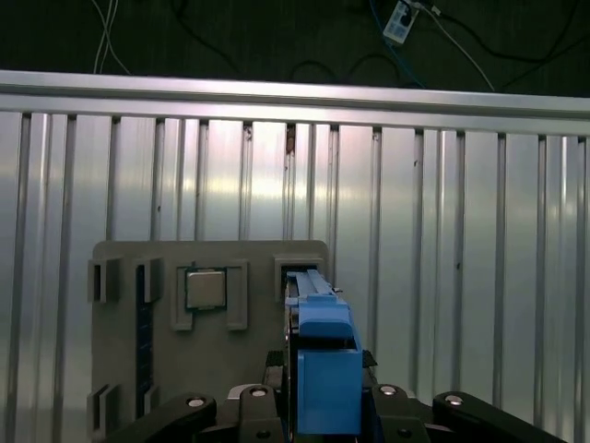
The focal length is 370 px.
Prompt: Who is nearer to the camera, the blue bracket at x=323, y=355 or the holder plate at x=125, y=355?
Response: the blue bracket

Prompt: whether the spot at x=217, y=67 is farther from the viewer than the small square processor chip at x=206, y=288
Write 1 for yes and 0 for no.
Response: 1

Prompt: What depth does the camera see the spot at x=311, y=151 at?
Response: 13.4 in

